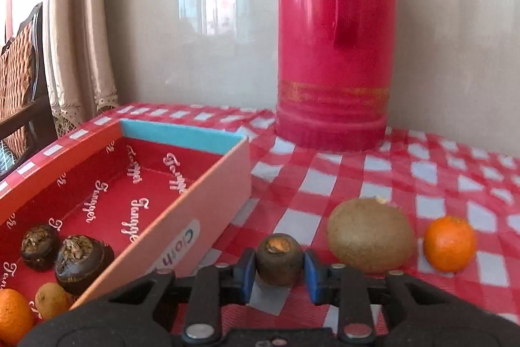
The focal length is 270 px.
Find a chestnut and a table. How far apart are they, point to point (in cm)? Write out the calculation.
Chestnut: pixel (280, 258), depth ≈ 12.6 cm
Table: pixel (466, 181), depth ≈ 24.6 cm
Gap across the image ≈ 21.3 cm
Depth gap = 24.6 − 12.6 = 12.0 cm
Straight-line distance = √(gap across the image² + depth gap²) = √(21.3² + 12.0²) = 24.4 cm
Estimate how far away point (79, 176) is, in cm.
21.3
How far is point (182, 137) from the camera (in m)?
0.232
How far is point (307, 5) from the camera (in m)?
0.224
